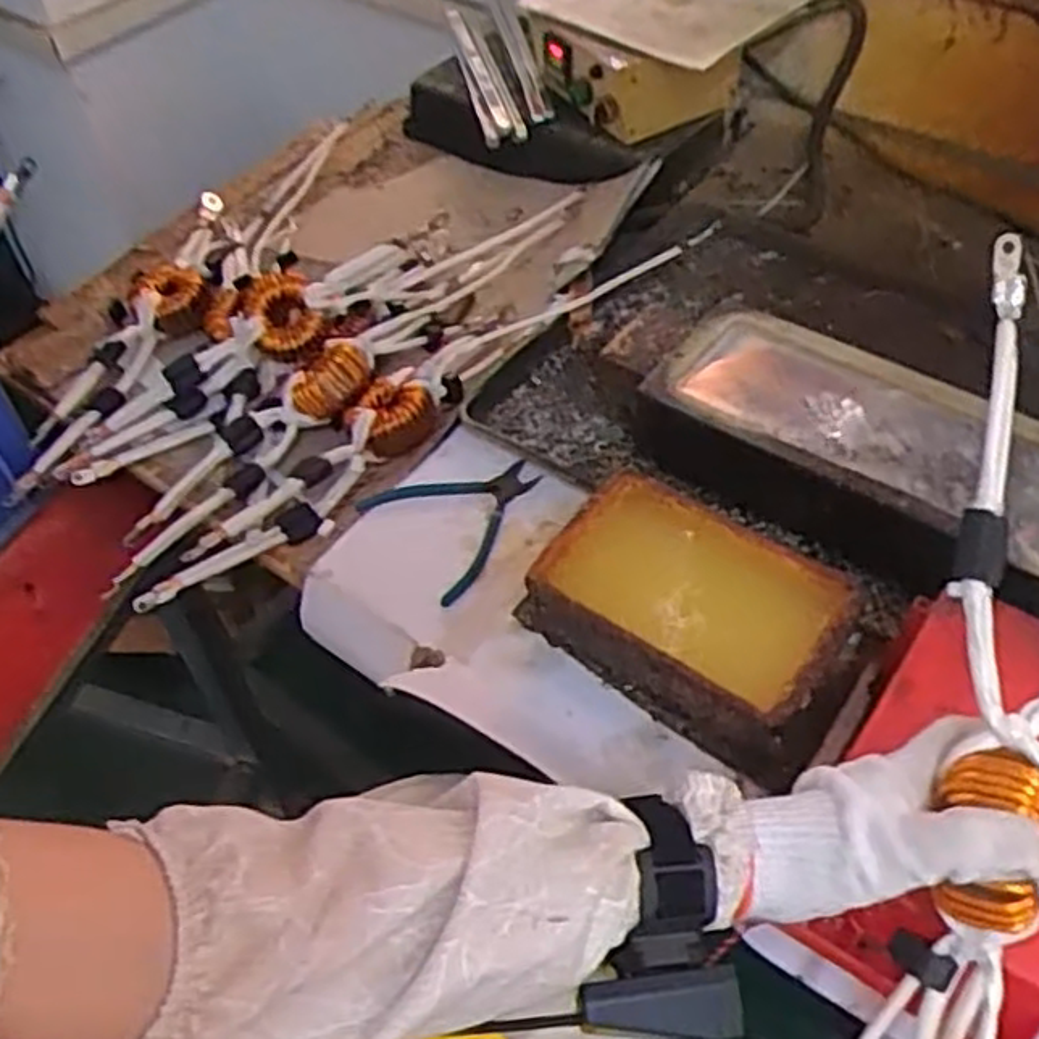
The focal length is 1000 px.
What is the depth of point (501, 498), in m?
0.806
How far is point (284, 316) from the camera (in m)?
0.895
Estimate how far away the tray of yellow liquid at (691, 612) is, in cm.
70.9
